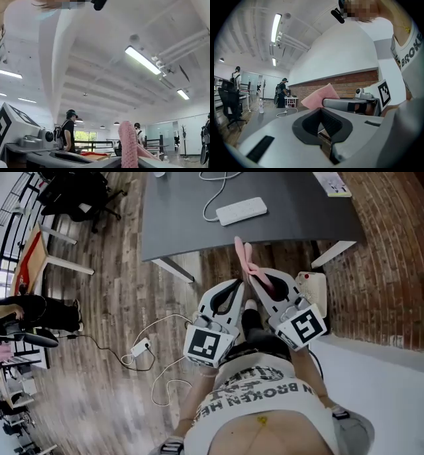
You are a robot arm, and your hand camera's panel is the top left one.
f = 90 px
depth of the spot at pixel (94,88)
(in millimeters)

4845 millimeters.

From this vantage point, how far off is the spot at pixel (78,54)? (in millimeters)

About 3000 millimeters.

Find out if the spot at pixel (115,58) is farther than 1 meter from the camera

yes

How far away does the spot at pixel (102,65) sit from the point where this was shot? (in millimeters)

The spot at pixel (102,65) sits about 3285 millimeters away.

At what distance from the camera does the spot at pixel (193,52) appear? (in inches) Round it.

About 73 inches.

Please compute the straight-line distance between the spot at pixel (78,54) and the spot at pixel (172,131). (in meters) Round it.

Close to 6.05 meters.

